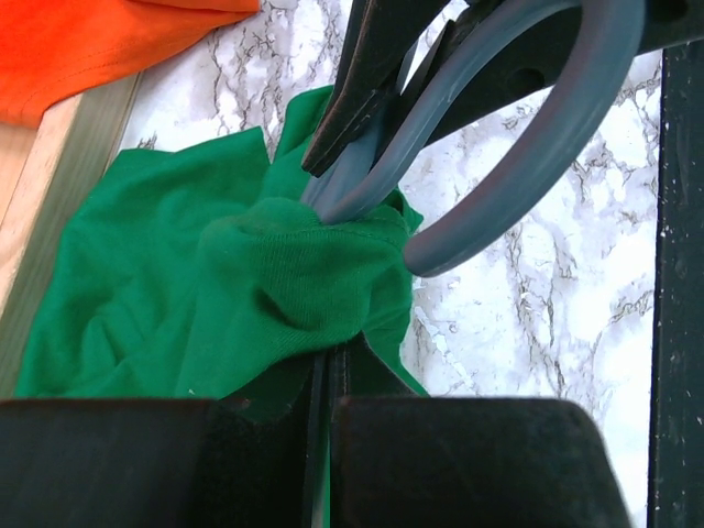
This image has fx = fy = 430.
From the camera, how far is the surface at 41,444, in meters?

0.031

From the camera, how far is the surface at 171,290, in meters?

0.265

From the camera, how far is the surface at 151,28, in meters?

0.269

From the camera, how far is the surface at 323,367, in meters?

0.096

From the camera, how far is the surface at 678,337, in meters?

0.309

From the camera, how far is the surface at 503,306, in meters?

0.300

